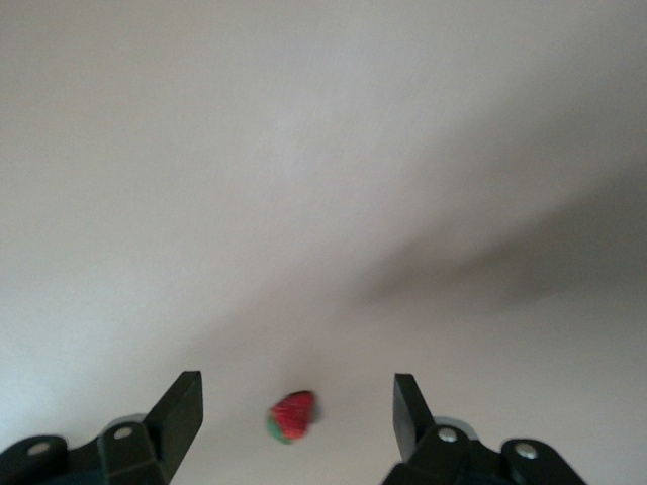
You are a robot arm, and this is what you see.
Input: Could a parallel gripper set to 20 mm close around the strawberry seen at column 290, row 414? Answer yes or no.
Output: No
